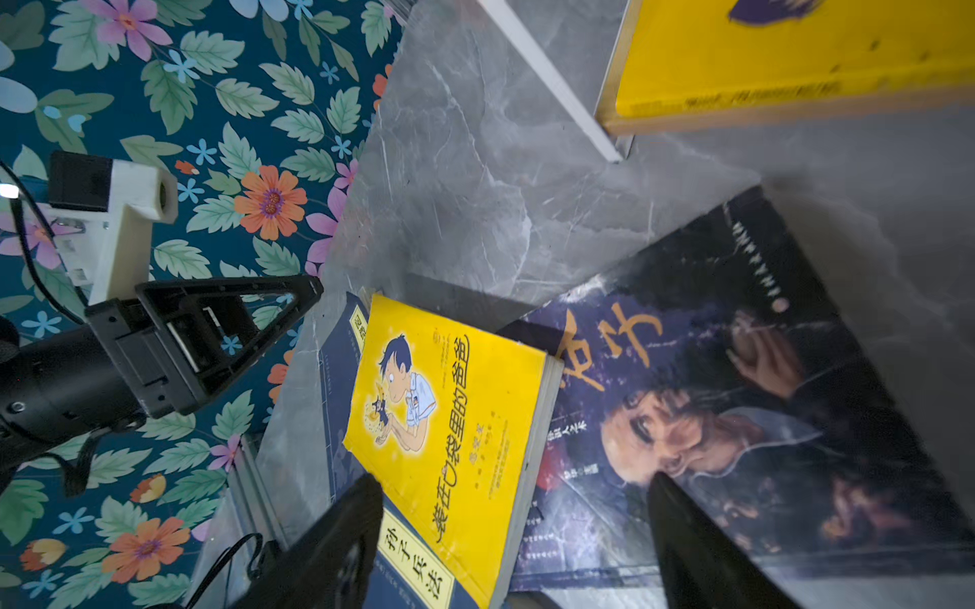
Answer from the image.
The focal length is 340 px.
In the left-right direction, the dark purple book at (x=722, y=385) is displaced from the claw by 101 millimeters to the right.
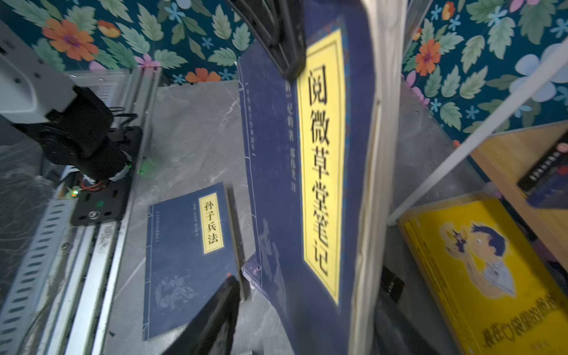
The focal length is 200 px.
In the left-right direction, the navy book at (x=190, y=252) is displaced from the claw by 164 millimeters to the left.
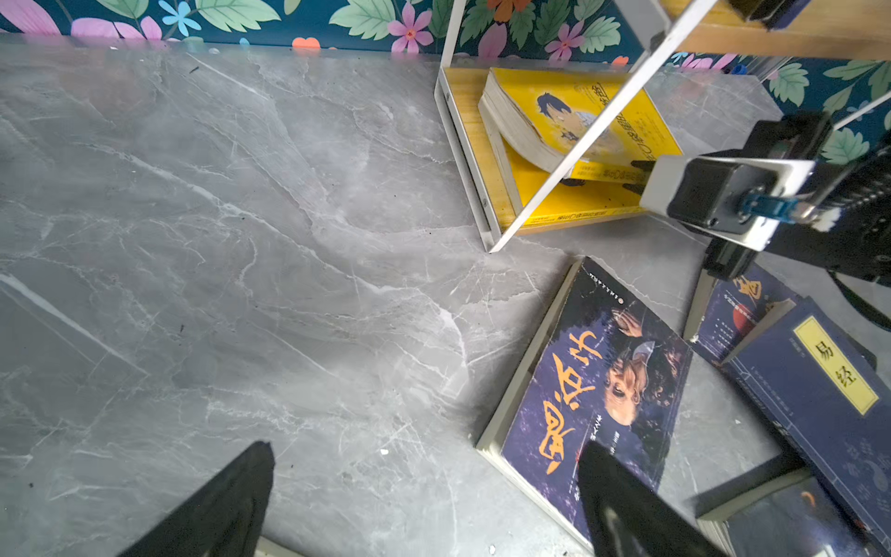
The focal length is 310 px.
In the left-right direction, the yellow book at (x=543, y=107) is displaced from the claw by 116 millimeters to the right.
